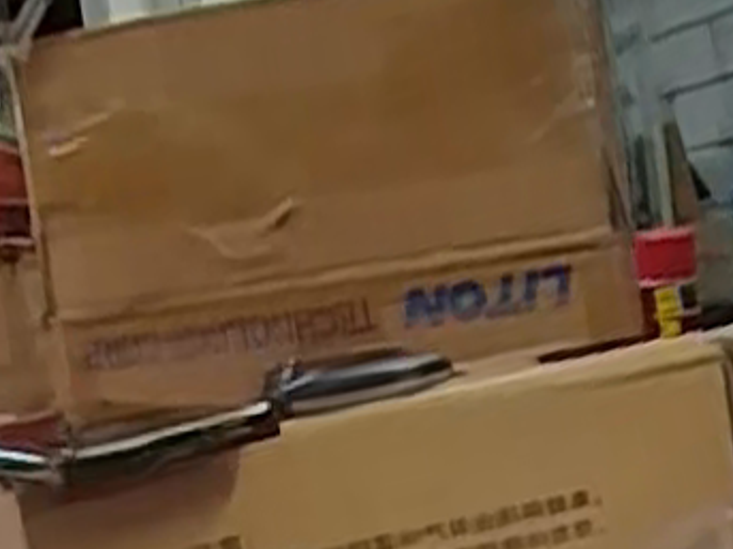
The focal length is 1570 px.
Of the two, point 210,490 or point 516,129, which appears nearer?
point 210,490

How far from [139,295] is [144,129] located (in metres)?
0.094

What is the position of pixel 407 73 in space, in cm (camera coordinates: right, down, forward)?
(2.3, -11.2, 88.8)

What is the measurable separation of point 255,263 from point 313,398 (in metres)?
0.298

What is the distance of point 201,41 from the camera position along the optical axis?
2.818 ft

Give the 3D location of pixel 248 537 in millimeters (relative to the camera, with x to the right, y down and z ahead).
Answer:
(-42, 94, 560)

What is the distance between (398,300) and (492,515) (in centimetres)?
28.6

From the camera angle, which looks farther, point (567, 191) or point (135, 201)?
point (135, 201)

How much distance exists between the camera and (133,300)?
87.8cm

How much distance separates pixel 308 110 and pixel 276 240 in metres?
0.078

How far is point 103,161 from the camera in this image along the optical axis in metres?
0.911

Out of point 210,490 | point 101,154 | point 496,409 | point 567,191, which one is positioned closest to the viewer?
point 210,490

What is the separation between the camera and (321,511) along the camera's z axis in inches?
22.33

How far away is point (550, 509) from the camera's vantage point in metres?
0.603

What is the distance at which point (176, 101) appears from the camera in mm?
876

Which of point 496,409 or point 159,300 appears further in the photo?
point 159,300

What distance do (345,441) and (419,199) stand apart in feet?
0.968

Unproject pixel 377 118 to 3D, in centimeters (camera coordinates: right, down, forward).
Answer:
(0.6, -8.7, 88.7)

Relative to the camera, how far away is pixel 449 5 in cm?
87.3

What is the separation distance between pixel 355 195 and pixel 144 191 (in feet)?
0.420

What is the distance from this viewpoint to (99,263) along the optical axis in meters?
0.931

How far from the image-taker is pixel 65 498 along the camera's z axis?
0.538 m

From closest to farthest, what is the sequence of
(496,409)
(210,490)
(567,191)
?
(210,490), (496,409), (567,191)
